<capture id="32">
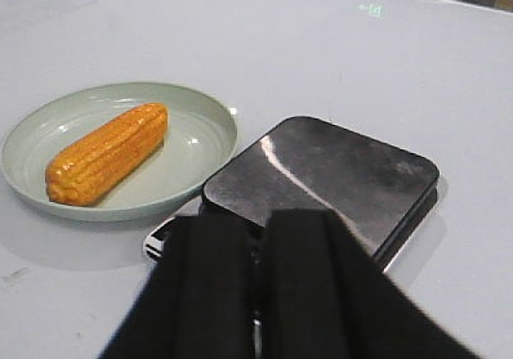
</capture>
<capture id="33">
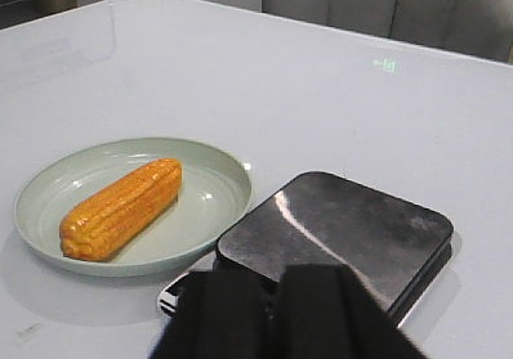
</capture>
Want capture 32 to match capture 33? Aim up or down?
up
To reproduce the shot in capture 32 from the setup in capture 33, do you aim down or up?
down
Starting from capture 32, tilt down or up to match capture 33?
up
